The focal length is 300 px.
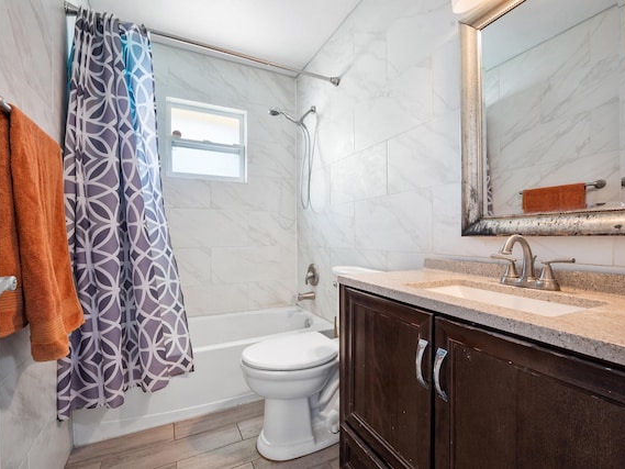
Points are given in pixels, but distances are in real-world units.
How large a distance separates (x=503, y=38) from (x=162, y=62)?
7.30 ft

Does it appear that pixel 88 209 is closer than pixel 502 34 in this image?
No

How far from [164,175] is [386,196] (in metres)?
1.66

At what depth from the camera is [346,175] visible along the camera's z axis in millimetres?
2032

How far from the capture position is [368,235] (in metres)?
1.82

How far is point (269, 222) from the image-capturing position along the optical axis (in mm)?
2646

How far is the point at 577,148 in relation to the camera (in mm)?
964

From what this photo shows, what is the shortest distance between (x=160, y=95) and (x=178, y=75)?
0.21 meters

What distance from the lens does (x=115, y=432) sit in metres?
1.64

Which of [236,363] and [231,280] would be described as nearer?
[236,363]

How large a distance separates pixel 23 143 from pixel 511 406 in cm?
137

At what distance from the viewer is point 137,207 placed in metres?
1.51

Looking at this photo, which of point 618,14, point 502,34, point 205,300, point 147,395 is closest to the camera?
point 618,14

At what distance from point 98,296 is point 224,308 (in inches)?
43.0

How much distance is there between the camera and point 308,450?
1.50 metres

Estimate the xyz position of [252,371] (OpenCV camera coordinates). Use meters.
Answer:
(-0.28, 0.64, 1.41)

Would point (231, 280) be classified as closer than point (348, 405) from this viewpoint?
No

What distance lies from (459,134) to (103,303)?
180 centimetres

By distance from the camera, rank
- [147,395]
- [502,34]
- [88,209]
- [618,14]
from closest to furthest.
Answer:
[618,14], [502,34], [88,209], [147,395]

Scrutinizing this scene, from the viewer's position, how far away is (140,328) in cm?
152

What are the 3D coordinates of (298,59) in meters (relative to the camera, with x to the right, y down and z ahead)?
(-0.12, -1.42, 2.46)

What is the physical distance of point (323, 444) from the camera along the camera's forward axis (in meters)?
1.55

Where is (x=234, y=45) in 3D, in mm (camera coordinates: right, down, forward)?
(-586, -1420, 2271)
